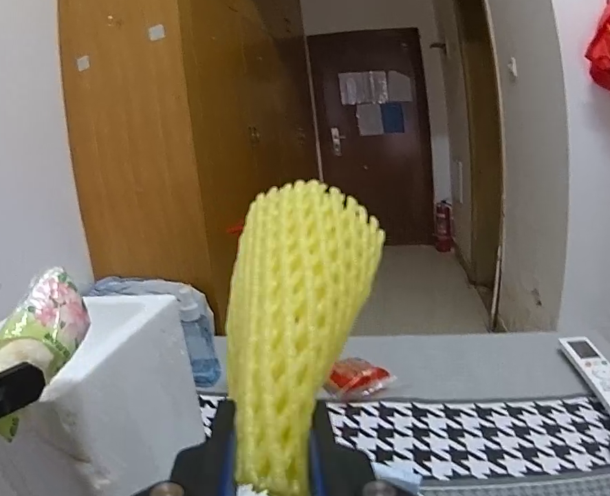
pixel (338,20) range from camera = 3.53 meters
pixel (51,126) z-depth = 1.44 meters
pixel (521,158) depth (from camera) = 1.61 meters
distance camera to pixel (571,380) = 0.42 meters
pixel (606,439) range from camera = 0.31 meters
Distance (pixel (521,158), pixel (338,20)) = 2.66 meters
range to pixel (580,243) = 1.16 meters
